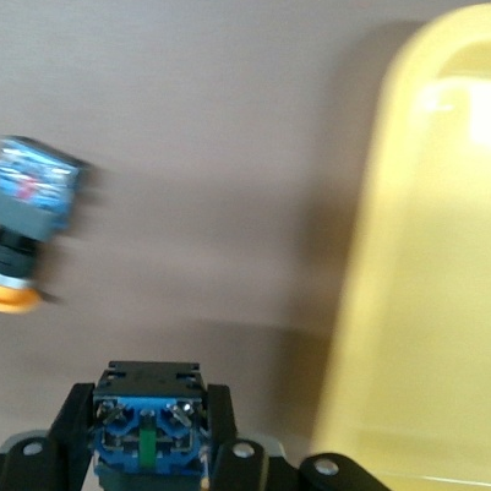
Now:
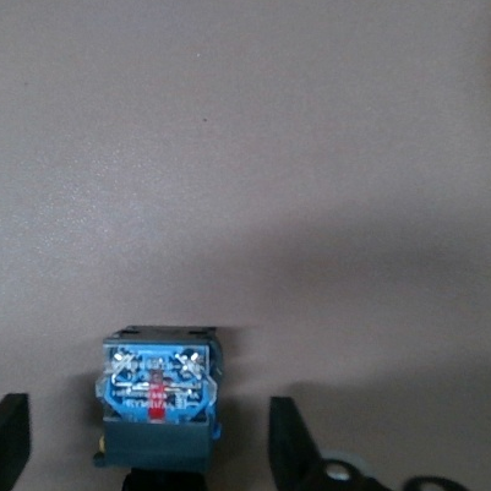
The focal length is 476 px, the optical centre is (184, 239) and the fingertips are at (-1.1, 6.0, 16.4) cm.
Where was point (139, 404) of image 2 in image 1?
[15, 185]
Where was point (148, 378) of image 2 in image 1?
[27, 172]
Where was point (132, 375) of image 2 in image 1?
[17, 166]
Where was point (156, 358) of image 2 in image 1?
[38, 162]
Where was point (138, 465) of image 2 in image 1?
[2, 223]
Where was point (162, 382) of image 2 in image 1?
[35, 178]
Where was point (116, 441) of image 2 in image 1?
out of view
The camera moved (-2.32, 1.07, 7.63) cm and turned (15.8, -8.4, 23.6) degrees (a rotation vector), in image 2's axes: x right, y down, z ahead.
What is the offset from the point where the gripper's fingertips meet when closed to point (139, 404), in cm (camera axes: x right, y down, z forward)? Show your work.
Same point in image 1: (15, 185)
Lens distortion: small
Corrected for the turn = (15, 185) rotated by (-15.8, 8.4, -23.6) degrees = (105, 371)
Disparity in x = 105 - 139 = -34 px
Pixels from centre = 105 - 184 = -79 px
Depth = (focal length · move right - pixels from centre · move ahead) / disparity = (476 · (-2.32) - (-79) · 7.63) / (-34) = (-1104.32 - (-602.77)) / (-34) = -501.55 / (-34) = 14.8 cm
Right of the camera = (x - centre x) · depth / focal length = (139 - 184) · 14.8 / 476 = -1.4 cm
Down from the camera = (y - centre y) · depth / focal length = (404 - 239) · 14.8 / 476 = 5.1 cm
Offset = (right, down, depth) - fingertips = (-1.4, 5.1, 14.8) - (-1.1, 6.0, 16.4) = (-0.3, -0.9, -1.6) cm
Between the fingers? maybe
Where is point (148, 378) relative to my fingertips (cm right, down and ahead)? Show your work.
Same point in image 1: (27, 172)
Lens distortion: small
Corrected for the turn = (27, 172) rotated by (-15.8, 8.4, -23.6) degrees = (111, 354)
Disparity in x = 111 - 148 = -37 px
Pixels from centre = 111 - 184 = -73 px
Depth = (focal length · move right - pixels from centre · move ahead) / disparity = (476 · (-2.32) - (-73) · 7.63) / (-37) = (-1104.32 - (-556.99)) / (-37) = -547.33 / (-37) = 14.8 cm
Right of the camera = (x - centre x) · depth / focal length = (148 - 184) · 14.8 / 476 = -1.1 cm
Down from the camera = (y - centre y) · depth / focal length = (378 - 239) · 14.8 / 476 = 4.3 cm
Offset = (right, down, depth) - fingertips = (-1.1, 4.3, 14.8) - (-1.1, 6.0, 16.4) = (0.0, -1.7, -1.6) cm
Between the fingers? no
